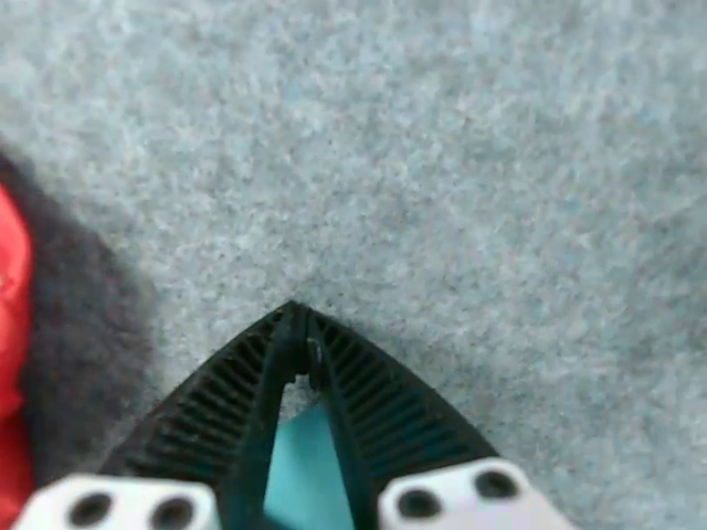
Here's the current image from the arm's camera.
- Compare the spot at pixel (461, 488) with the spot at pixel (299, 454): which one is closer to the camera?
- The spot at pixel (461, 488)
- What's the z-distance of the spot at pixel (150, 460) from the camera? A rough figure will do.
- 0.08 meters
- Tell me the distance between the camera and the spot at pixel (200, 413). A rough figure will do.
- 0.09 meters
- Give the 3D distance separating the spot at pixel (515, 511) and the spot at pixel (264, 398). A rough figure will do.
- 0.05 meters
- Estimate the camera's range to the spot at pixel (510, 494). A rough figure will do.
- 0.08 meters
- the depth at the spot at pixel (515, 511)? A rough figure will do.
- 0.07 meters
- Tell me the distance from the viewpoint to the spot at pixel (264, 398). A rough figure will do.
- 0.10 meters
